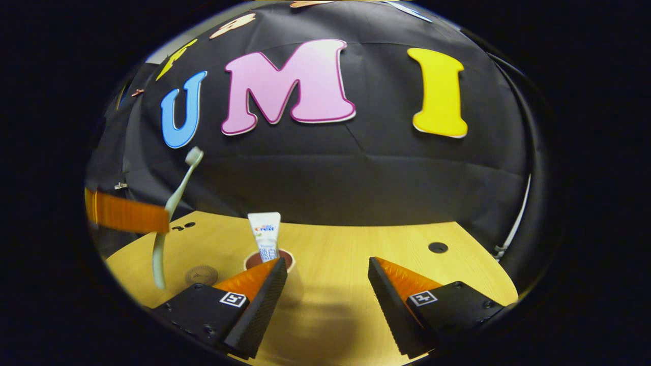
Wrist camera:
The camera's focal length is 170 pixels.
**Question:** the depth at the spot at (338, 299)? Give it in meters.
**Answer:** 0.212 m

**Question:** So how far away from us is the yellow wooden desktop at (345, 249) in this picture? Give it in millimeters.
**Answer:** 360 mm

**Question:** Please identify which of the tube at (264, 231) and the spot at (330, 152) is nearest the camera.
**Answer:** The tube at (264, 231)

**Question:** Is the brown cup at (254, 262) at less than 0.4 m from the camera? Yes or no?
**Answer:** Yes

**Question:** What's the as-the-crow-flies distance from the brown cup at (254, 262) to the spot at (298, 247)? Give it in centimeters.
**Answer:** 17.8 cm

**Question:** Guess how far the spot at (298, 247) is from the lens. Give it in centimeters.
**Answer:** 38.2 cm

